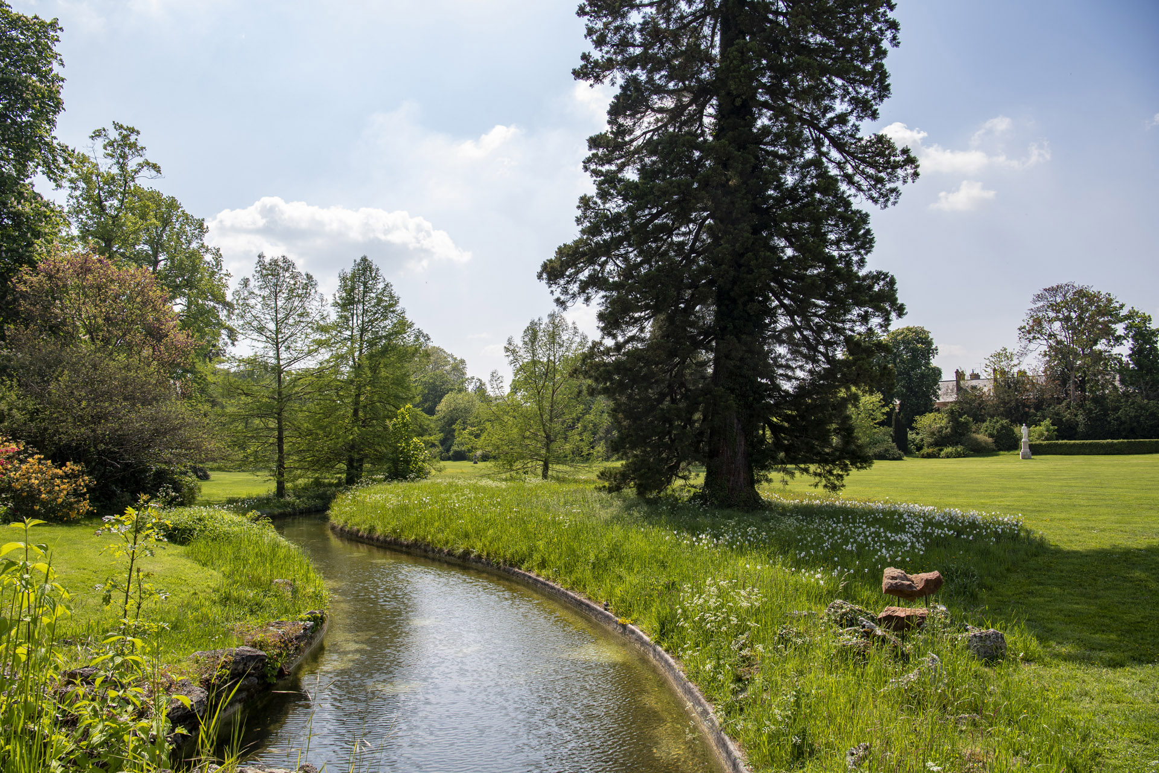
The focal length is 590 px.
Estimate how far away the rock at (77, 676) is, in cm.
453.1
